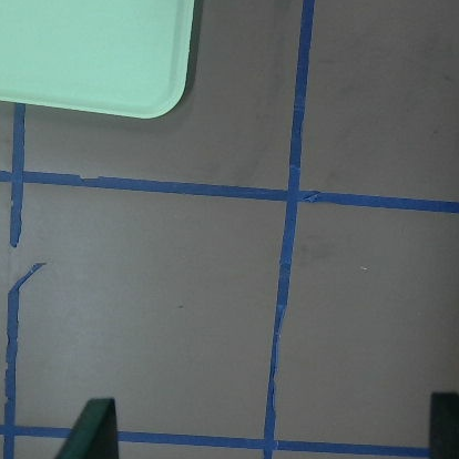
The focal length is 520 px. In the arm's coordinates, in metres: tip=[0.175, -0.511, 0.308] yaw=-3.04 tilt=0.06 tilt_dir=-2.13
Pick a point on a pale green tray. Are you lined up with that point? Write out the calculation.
Pale green tray: pixel (80, 31)
Going straight down, the gripper lands at: (235, 268)
Gap right in the image: about -0.127 m
Gap up in the image: about 0.209 m
Image right, in the arm's axes = (cos(yaw), sin(yaw)) = (cos(-3.04), sin(-3.04)) = (-0.995, -0.101)
Image up, in the arm's axes = (-sin(yaw), cos(yaw)) = (0.101, -0.995)
Move = gap right * image right + gap up * image up = -0.127 * (-0.995, -0.101) + 0.209 * (0.101, -0.995) = (0.147, -0.195) m
Target = tip + move = (0.175, -0.511) + (0.147, -0.195) = (0.322, -0.706) m
Distance to move = sqrt(0.147^2 + (-0.195)^2) = 0.244 m
Lined up (within 0.02 m)? 0.244 >= 0.02, so no
